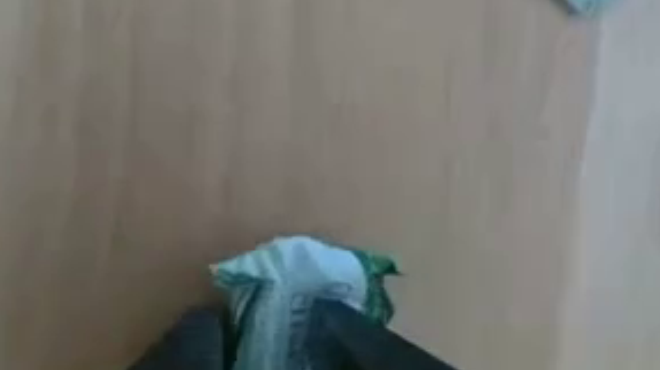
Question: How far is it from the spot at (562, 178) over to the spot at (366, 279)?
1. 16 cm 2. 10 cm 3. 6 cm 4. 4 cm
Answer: 4.

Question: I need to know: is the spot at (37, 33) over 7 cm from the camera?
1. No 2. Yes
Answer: 2.

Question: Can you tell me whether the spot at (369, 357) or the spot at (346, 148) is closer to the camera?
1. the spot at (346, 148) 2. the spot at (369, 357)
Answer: 2.

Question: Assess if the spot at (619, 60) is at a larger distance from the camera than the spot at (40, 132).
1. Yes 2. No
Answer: 1.

